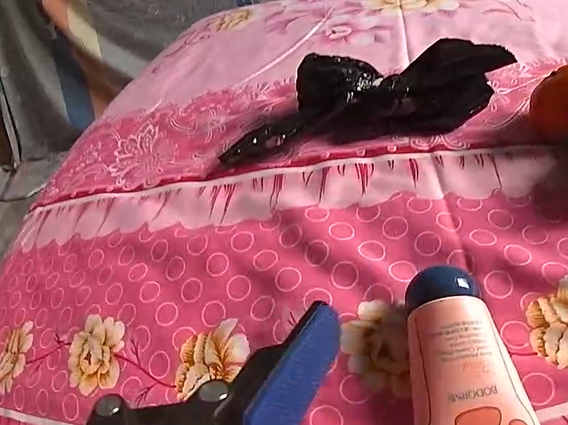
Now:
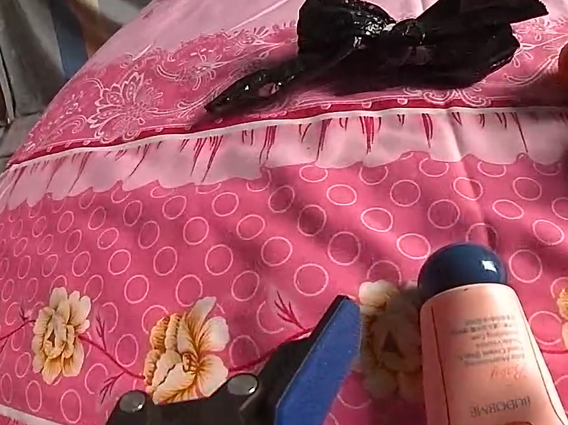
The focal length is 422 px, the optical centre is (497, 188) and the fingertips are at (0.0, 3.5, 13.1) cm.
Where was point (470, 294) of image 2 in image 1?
[445, 305]
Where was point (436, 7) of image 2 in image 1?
[418, 62]
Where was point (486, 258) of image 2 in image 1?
[460, 276]
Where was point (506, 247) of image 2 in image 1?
[481, 269]
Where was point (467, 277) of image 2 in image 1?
[443, 291]
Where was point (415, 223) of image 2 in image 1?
[404, 252]
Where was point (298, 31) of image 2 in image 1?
[297, 88]
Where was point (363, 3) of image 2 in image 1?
[353, 61]
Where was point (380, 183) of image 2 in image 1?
[374, 220]
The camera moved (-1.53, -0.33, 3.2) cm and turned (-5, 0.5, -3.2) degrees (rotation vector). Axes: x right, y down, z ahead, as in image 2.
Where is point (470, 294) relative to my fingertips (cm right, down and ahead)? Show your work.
Match in image 1: (445, 305)
Lens distortion: small
Without the rotation = (445, 305) rotated by (5, -0.5, 3.2) degrees = (437, 263)
Parallax in x = 437 - 470 = -33 px
Pixels from centre = 437 - 497 = -60 px
Depth = (focal length * move right - pixels from centre * move ahead) / parallax = (422 * (-1.53) - (-60) * 3.2) / (-33) = (-645.66 - (-192)) / (-33) = -453.66 / (-33) = 13.7 cm
Right of the camera = (x - centre x) * depth / focal length = (470 - 497) * 13.7 / 422 = -0.9 cm
Down from the camera = (y - centre y) * depth / focal length = (294 - 188) * 13.7 / 422 = 3.4 cm
Offset = (right, down, depth) - fingertips = (-0.9, 3.4, 13.7) - (0.0, 3.5, 13.1) = (-0.9, -0.1, 0.6) cm
Between the fingers? maybe
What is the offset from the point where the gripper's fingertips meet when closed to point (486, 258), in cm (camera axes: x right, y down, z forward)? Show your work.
Match in image 1: (460, 276)
Lens distortion: small
Without the rotation = (460, 276) rotated by (5, -0.5, 3.2) degrees = (453, 236)
Parallax in x = 453 - 486 = -33 px
Pixels from centre = 453 - 497 = -44 px
Depth = (focal length * move right - pixels from centre * move ahead) / parallax = (422 * (-1.53) - (-44) * 3.2) / (-33) = (-645.66 - (-140.8)) / (-33) = -504.86 / (-33) = 15.3 cm
Right of the camera = (x - centre x) * depth / focal length = (486 - 497) * 15.3 / 422 = -0.4 cm
Down from the camera = (y - centre y) * depth / focal length = (258 - 188) * 15.3 / 422 = 2.5 cm
Offset = (right, down, depth) - fingertips = (-0.4, 2.5, 15.3) - (0.0, 3.5, 13.1) = (-0.4, -1.0, 2.2) cm
Between the fingers? no
